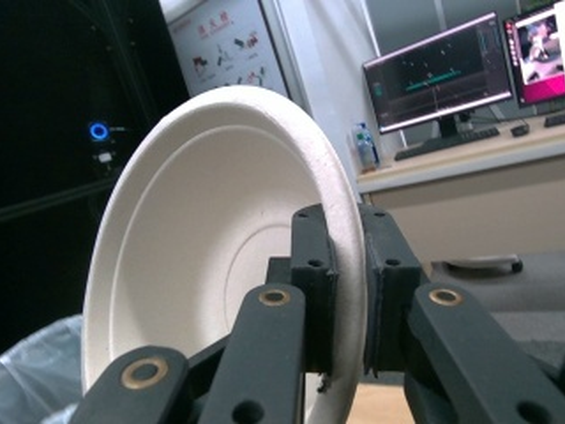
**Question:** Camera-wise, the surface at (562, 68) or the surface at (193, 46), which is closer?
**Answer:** The surface at (562, 68).

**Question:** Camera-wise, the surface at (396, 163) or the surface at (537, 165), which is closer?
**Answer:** The surface at (537, 165).

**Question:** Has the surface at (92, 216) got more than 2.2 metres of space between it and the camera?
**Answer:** Nope.

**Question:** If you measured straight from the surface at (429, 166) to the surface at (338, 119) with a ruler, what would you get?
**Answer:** 0.41 metres.

